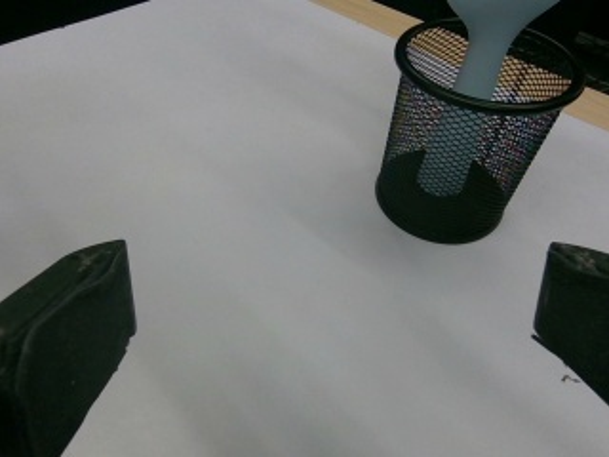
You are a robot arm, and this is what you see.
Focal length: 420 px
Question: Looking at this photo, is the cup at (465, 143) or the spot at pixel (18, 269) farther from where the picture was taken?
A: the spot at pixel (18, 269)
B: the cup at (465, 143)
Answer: A: the spot at pixel (18, 269)

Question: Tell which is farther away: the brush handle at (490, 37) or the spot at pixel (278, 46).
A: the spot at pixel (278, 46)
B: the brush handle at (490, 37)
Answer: A: the spot at pixel (278, 46)

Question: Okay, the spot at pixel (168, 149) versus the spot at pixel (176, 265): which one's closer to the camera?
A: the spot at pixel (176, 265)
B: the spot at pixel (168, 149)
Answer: A: the spot at pixel (176, 265)

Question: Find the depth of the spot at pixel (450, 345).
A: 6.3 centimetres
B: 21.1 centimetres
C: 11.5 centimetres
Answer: B: 21.1 centimetres

